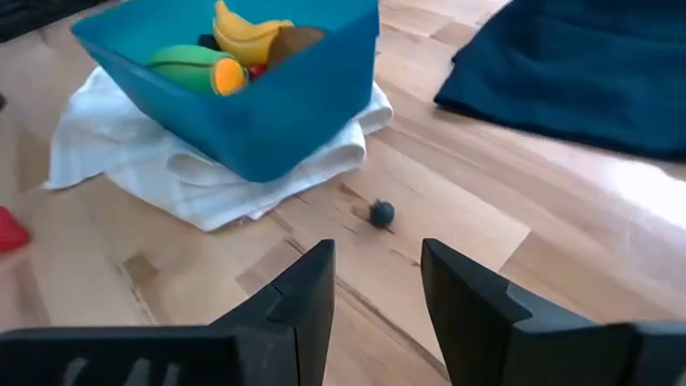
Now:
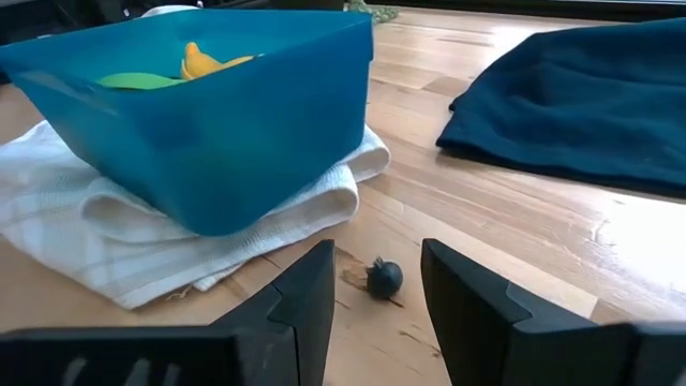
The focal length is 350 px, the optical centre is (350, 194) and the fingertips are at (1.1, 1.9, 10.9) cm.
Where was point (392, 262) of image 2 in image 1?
[388, 202]
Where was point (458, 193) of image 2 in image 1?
[446, 145]
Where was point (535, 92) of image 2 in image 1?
[530, 46]
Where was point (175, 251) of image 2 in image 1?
[233, 191]
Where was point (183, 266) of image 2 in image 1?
[240, 202]
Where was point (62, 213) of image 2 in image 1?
[149, 164]
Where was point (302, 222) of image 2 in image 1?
[323, 169]
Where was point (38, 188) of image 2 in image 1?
[127, 144]
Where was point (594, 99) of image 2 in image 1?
[583, 55]
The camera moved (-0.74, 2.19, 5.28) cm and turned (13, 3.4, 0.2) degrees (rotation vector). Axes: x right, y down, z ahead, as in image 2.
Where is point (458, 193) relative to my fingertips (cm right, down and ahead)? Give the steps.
In image 1: (446, 145)
Lens distortion: small
Corrected for the turn = (446, 145) rotated by (-13, -3.4, -0.2) degrees = (423, 225)
Parallax in x = 423 - 458 = -35 px
Pixels from centre = 423 - 350 = 73 px
Depth = (focal length * move right - pixels from centre * move ahead) / parallax = (350 * (-0.74) - 73 * 5.28) / (-35) = (-259 - 385.44) / (-35) = -644.44 / (-35) = 18.4 cm
Right of the camera = (x - centre x) * depth / focal length = (458 - 350) * 18.4 / 350 = 5.7 cm
Down from the camera = (y - centre y) * depth / focal length = (193 - 194) * 18.4 / 350 = -0.1 cm
Offset = (right, down, depth) - fingertips = (5.7, -0.1, 18.4) - (1.1, 1.9, 10.9) = (4.6, -2.0, 7.5) cm
Is that point where the fingertips would close? no
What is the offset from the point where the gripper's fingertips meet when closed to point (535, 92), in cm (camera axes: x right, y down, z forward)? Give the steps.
In image 1: (530, 46)
Lens distortion: small
Corrected for the turn = (530, 46) rotated by (-13, -3.4, -0.2) degrees = (494, 135)
Parallax in y = 135 - 92 = 43 px
Pixels from centre = 135 - 194 = -59 px
Depth = (focal length * move down - pixels from centre * move ahead) / parallax = (350 * 2.19 - (-59) * 5.28) / 43 = (766.5 - (-311.52)) / 43 = 1078.02 / 43 = 25.1 cm
Right of the camera = (x - centre x) * depth / focal length = (535 - 350) * 25.1 / 350 = 13.3 cm
Down from the camera = (y - centre y) * depth / focal length = (92 - 194) * 25.1 / 350 = -7.3 cm
Offset = (right, down, depth) - fingertips = (13.3, -7.3, 25.1) - (1.1, 1.9, 10.9) = (12.2, -9.2, 14.2) cm
Is that point where the fingertips would close? no
